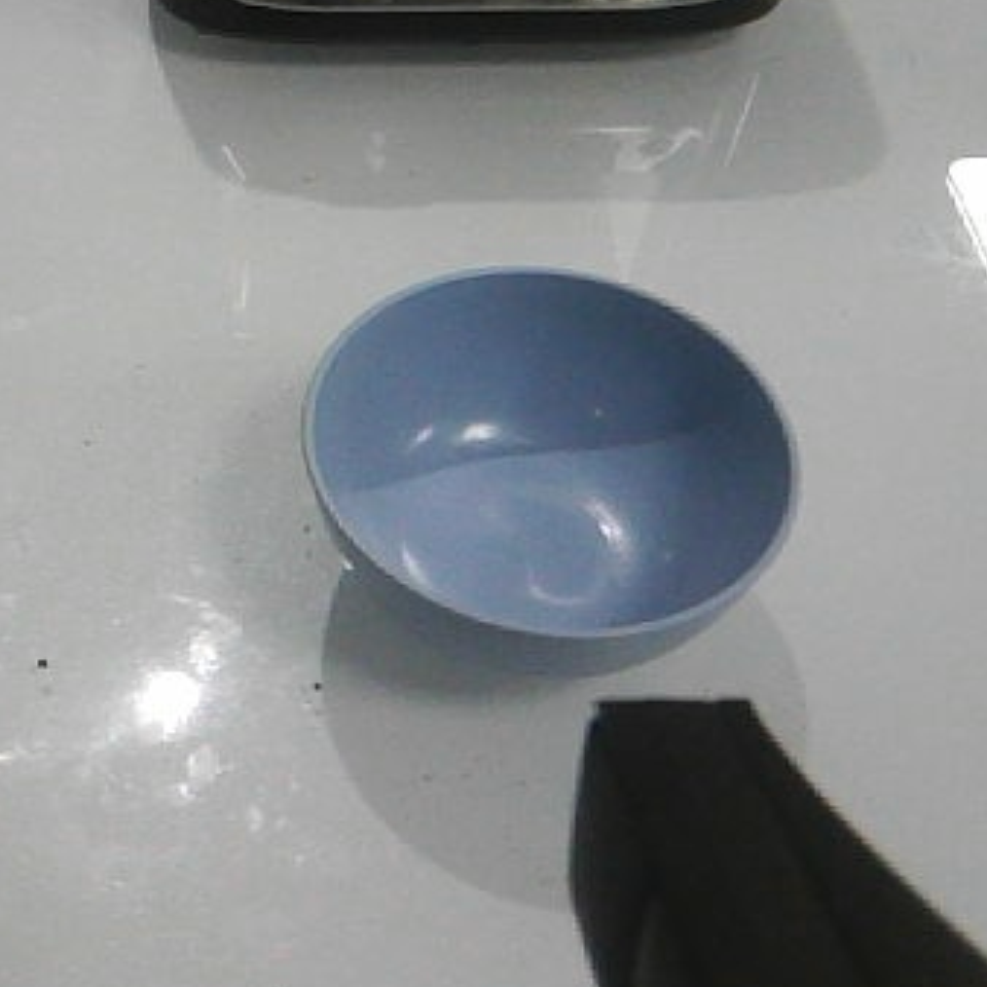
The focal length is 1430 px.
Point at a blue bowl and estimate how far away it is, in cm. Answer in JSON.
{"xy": [550, 451], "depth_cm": 45.3}
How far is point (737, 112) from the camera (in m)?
0.579
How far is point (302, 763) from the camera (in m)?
0.387
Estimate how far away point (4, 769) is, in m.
0.385
